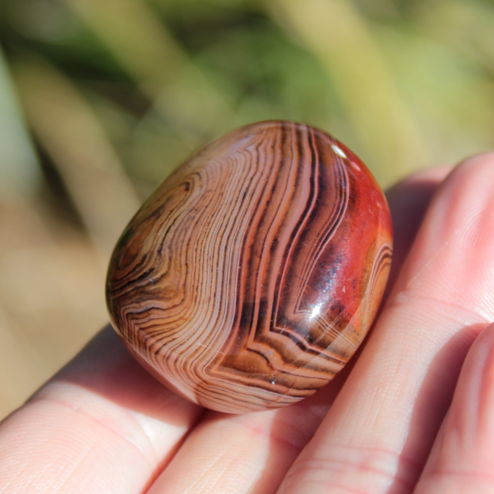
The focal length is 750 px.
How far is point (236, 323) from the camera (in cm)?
9.0
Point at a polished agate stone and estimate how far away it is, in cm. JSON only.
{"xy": [252, 269], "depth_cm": 9.1}
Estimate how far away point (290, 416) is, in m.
0.102
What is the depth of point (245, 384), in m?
0.092
